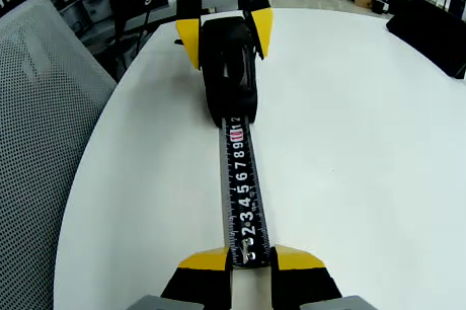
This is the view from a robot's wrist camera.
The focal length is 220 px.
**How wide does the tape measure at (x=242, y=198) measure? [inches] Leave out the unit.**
0.9

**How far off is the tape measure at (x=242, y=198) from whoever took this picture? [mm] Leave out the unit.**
137

